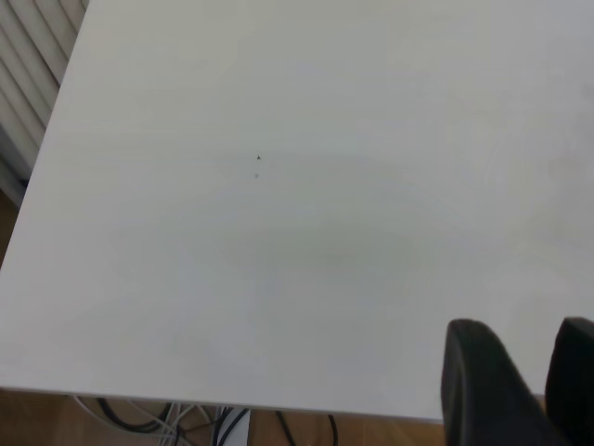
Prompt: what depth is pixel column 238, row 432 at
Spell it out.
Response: Fifty-three inches.

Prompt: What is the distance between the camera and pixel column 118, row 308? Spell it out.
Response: Twenty inches.

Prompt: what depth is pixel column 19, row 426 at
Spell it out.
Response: Fifty-six inches.

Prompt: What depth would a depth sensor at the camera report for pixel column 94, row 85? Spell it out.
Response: Twenty-four inches.

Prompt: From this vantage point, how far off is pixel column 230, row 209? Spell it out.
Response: Twenty-one inches.

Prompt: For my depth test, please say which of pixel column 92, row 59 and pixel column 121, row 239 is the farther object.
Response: Pixel column 92, row 59.

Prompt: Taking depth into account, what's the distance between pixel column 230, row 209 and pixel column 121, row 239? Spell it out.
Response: Four inches.

